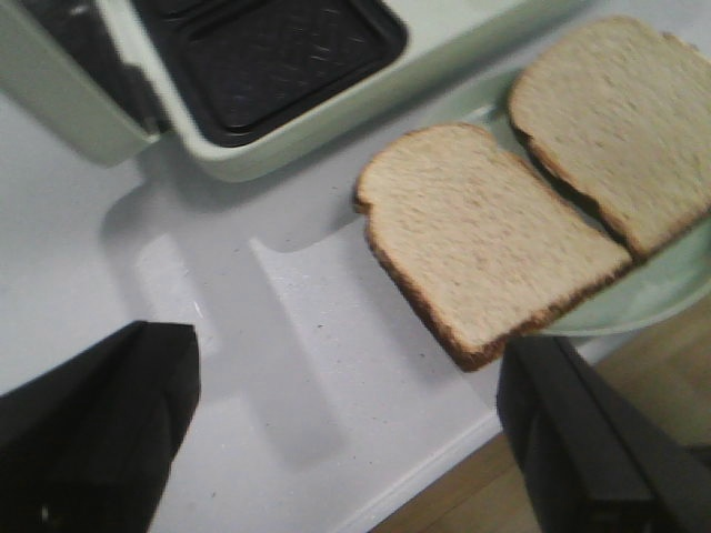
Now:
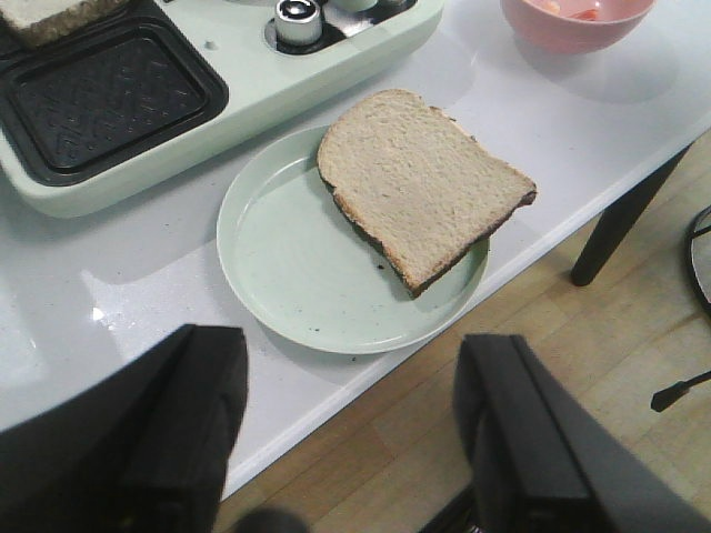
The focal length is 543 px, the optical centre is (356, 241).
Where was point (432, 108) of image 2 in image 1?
[665, 36]
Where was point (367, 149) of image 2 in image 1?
[573, 90]
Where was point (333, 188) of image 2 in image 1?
[529, 138]
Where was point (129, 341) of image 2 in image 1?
[302, 314]
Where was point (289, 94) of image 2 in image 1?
[476, 30]
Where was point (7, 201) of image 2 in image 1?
[181, 167]
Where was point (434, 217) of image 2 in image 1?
[671, 172]
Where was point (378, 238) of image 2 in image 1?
[590, 195]
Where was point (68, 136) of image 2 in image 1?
[239, 93]
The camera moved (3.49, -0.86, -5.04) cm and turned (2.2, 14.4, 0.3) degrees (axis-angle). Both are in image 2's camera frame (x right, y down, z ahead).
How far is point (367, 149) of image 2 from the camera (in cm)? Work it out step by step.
Match in image 1: (573, 90)
Lens distortion: small
Without the rotation = (573, 90) rotated by (-2.2, -14.4, -0.3) degrees = (424, 120)
Parallax in x = 424 - 367 = 57 px
Pixels from centre = 424 - 356 = 68 px
Depth = (focal length × move right - pixels from centre × move ahead) / parallax = (543 × 3.49 - 68 × (-5.04)) / 57 = (1895.07 - (-342.72)) / 57 = 2237.79 / 57 = 39.3 cm
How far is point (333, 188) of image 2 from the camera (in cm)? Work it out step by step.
Match in image 1: (529, 138)
Lens distortion: small
Without the rotation = (529, 138) rotated by (-2.2, -14.4, -0.3) degrees = (386, 163)
Parallax in x = 386 - 333 = 53 px
Pixels from centre = 386 - 356 = 30 px
Depth = (focal length × move right - pixels from centre × move ahead) / parallax = (543 × 3.49 - 30 × (-5.04)) / 53 = (1895.07 - (-151.2)) / 53 = 2046.27 / 53 = 38.6 cm
